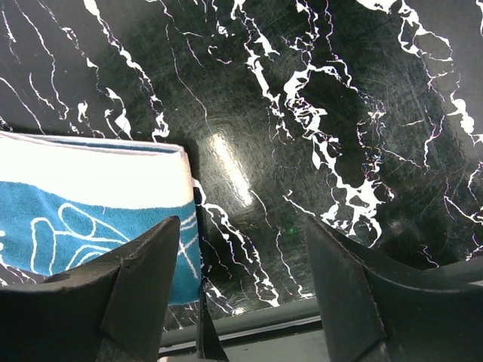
Which way is the towel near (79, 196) from the gripper, left or right? Reply in plain English. -> To line up with the towel, the gripper must shift left.
How far forward must the end effector still travel before its fingertips draw level with the towel? Reply in plain English. -> Along the gripper's pointing direction, the towel lies ahead of the fingertips by 0.106 m.
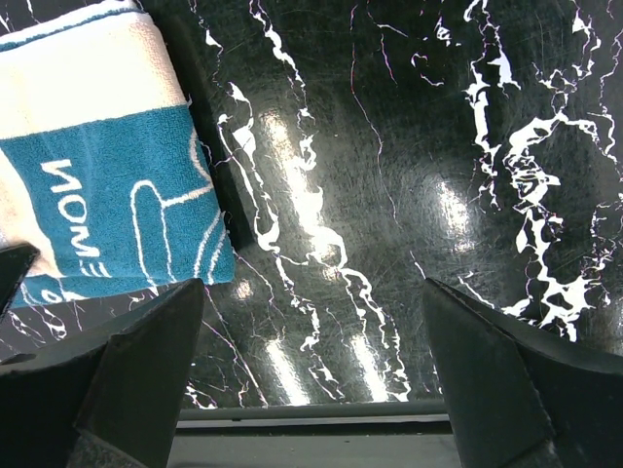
Which way is the towel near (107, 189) from the gripper, left or right? Reply in plain English. -> To line up with the towel, the gripper must shift left.
How far forward must the end effector still travel before its fingertips draw level with the towel? Reply in plain English. -> Along the gripper's pointing direction, the towel lies ahead of the fingertips by 0.119 m.
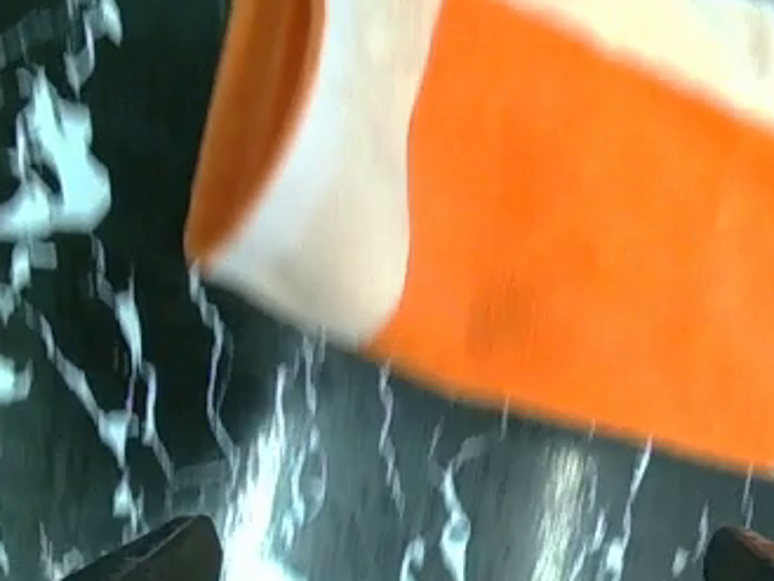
Which way is the orange towel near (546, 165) from the gripper, left or right? Reply in plain English. -> To line up with the orange towel, the gripper must shift right.
How far forward must the end effector still travel before its fingertips draw level with the orange towel? Reply in plain English. -> Along the gripper's pointing direction, the orange towel lies ahead of the fingertips by 0.179 m.
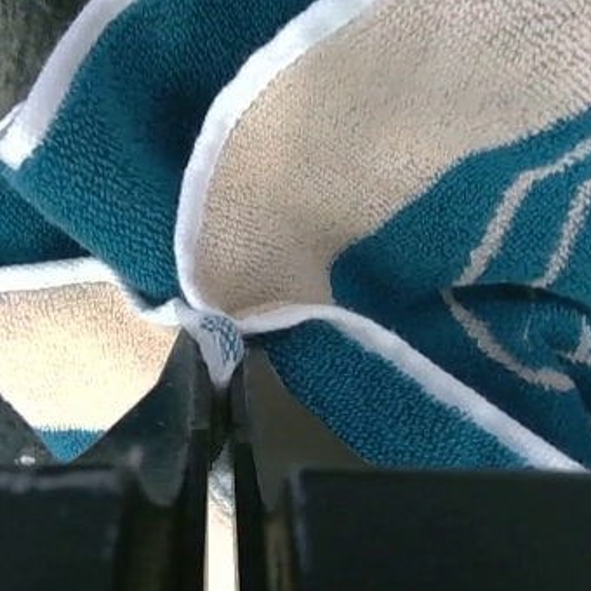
Which way is the towel near (428, 139) from the gripper, left or right? Reply in plain English. -> To line up with the towel near (428, 139), the gripper must shift right.
How far forward must the end effector still travel before its fingertips draw level with the towel near (428, 139)? Reply in plain English. -> Along the gripper's pointing direction, the towel near (428, 139) lies ahead of the fingertips by 0.028 m.
